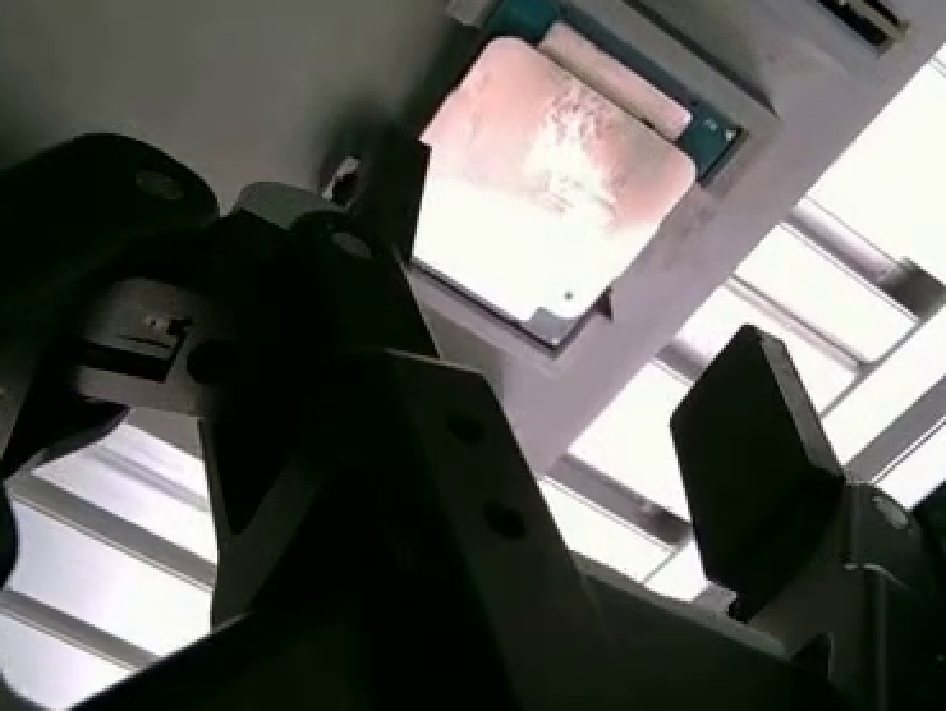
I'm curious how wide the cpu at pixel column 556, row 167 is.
4.3 cm

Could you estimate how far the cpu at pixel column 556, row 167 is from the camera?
17.1 cm

